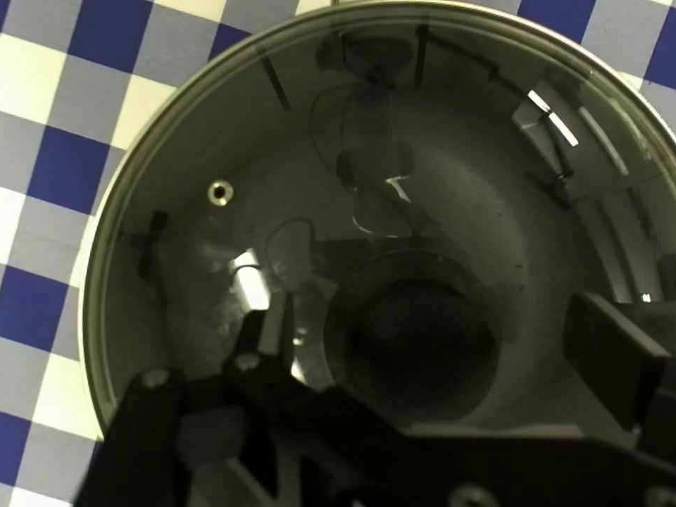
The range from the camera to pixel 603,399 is 5.6 inches.
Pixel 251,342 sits 5.1 inches from the camera.
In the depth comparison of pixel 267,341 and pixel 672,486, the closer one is pixel 672,486.
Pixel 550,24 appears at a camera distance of 11.8 inches.
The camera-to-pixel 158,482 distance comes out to 3.3 inches.
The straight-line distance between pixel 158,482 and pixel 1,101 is 12.3 inches.
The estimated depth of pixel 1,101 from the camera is 12.1 inches.
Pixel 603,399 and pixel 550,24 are 9.3 inches apart.
